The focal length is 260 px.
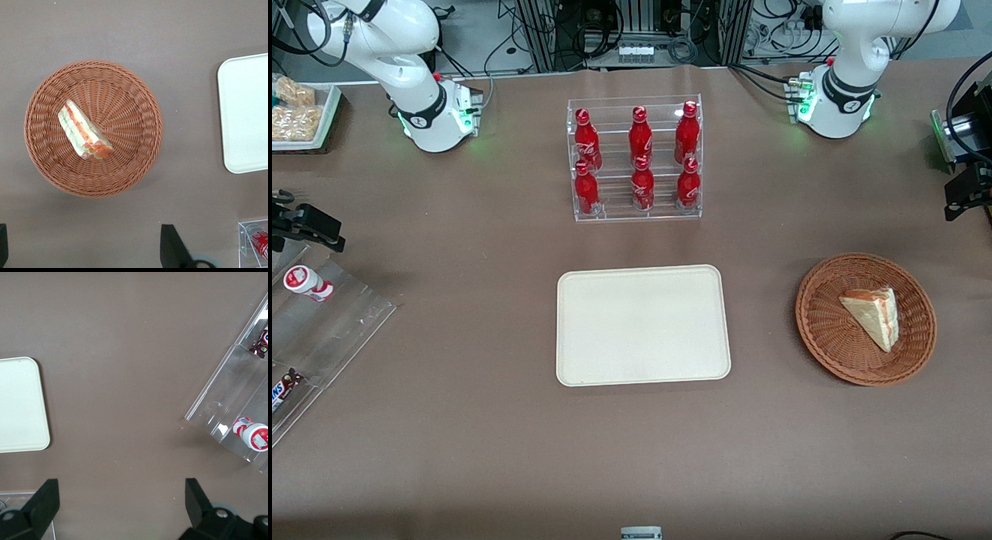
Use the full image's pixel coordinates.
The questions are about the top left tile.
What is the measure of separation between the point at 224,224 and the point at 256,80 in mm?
351

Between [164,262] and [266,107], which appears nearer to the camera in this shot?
[164,262]

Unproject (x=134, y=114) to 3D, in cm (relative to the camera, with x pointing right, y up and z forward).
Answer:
(0.1, 4.4, 59.0)

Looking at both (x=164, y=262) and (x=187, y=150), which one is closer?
(x=164, y=262)

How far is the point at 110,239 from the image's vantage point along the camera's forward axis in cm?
63.7

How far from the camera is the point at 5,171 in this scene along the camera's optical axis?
0.585 meters

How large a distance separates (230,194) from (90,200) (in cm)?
34.0

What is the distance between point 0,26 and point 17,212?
0.429 m

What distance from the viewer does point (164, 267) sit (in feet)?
0.445

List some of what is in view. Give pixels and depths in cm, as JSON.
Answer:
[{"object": "sandwich", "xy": [83, 132], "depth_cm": 48.7}, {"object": "basket", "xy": [43, 147], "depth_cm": 56.1}]

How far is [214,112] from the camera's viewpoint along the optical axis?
624 millimetres

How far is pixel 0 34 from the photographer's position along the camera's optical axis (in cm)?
54.8

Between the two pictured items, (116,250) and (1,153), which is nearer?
(1,153)

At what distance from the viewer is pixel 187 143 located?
0.627 m

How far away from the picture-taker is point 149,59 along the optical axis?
592 mm

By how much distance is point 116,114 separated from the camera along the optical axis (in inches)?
23.14

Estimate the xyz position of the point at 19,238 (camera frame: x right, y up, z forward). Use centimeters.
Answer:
(-28.4, -26.0, 60.9)

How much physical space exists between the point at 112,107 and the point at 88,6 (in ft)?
0.724
